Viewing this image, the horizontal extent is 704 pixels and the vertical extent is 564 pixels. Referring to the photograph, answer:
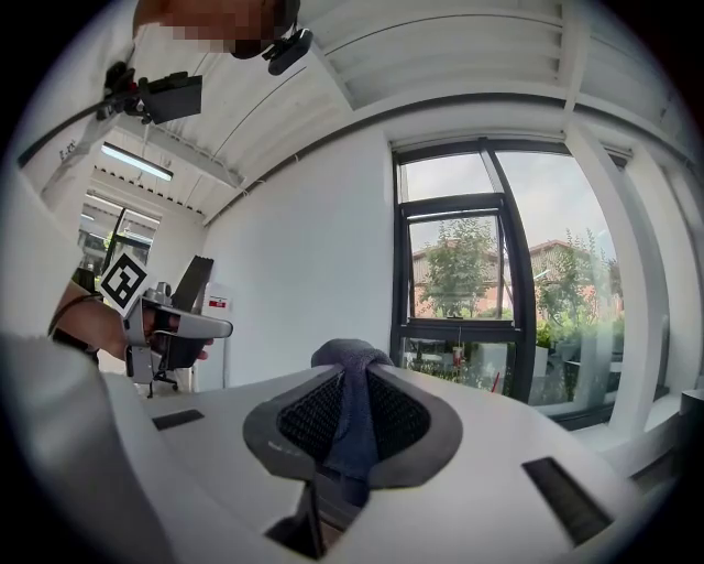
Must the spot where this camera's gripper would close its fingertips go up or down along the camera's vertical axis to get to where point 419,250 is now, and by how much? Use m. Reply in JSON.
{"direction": "up", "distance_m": 0.288}

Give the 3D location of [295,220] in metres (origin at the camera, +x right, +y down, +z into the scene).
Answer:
(-0.499, -0.524, 1.279)

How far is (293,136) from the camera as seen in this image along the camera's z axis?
51.05 inches

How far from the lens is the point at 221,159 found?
1525 mm

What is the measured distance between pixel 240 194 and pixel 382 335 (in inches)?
112.68

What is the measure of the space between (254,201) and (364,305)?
6.809 ft

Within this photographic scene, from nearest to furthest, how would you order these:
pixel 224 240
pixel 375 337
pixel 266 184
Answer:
pixel 375 337 < pixel 266 184 < pixel 224 240

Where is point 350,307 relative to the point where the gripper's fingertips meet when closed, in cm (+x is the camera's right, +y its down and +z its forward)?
(-2.2, 7.3, 77.1)

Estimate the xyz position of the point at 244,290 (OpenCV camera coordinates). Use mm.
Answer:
(-1096, 59, 1461)

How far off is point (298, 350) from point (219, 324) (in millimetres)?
890

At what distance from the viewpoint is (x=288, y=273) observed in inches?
46.24

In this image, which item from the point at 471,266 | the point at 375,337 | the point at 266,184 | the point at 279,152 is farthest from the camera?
the point at 266,184

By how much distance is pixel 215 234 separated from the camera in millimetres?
2505

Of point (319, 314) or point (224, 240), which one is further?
point (224, 240)

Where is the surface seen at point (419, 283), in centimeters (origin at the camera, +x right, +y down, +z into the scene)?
(42.1, -0.4, 105.4)

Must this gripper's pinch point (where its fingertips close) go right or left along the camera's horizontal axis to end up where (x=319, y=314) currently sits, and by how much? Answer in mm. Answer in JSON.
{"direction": "left", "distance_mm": 208}

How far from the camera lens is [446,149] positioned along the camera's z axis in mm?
1096

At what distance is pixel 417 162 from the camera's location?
1269 millimetres

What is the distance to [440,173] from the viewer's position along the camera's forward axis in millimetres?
1155

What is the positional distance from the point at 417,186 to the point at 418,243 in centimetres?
55.3

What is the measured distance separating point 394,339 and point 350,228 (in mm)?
727

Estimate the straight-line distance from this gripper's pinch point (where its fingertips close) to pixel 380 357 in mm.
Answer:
24

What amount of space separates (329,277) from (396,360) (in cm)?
66.6

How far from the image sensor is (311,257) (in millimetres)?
1092

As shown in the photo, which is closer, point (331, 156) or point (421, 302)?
point (421, 302)

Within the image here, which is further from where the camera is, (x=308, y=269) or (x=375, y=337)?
(x=308, y=269)

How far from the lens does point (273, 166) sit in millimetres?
1633
